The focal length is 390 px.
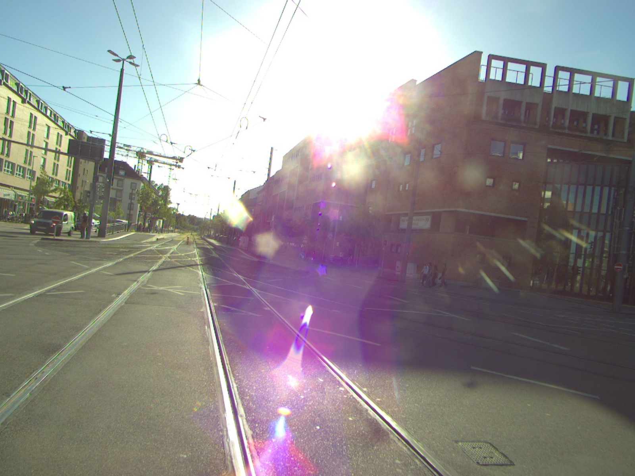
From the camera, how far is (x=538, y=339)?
31.4 feet

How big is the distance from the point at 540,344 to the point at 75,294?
10.00 meters

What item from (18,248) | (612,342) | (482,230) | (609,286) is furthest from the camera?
(482,230)

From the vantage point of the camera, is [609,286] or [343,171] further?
[343,171]

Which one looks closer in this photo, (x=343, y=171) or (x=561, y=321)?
(x=561, y=321)

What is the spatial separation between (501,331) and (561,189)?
102 ft

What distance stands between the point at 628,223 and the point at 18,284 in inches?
1351

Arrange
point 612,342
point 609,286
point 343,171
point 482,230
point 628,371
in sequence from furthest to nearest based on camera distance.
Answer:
point 343,171 > point 482,230 > point 609,286 > point 612,342 > point 628,371

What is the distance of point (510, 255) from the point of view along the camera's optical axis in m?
35.3

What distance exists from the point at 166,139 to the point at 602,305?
108 feet

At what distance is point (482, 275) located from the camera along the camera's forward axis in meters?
35.1

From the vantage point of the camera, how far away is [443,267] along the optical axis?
35479mm

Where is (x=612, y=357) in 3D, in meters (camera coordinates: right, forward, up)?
(6.41, 8.55, -2.51)

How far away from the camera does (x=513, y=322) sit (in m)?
12.4

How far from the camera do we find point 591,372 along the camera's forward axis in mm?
6861

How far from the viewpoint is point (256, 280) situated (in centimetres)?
1456

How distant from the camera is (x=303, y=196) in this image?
228 feet

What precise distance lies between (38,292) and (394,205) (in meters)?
40.1

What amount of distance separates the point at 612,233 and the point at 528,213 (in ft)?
22.1

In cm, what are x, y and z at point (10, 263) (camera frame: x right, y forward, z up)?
(-816, 1027, -67)

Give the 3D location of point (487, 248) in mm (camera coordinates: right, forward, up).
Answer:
(15228, 35170, -930)

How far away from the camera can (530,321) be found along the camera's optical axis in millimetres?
13233

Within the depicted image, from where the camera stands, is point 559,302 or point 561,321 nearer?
point 561,321
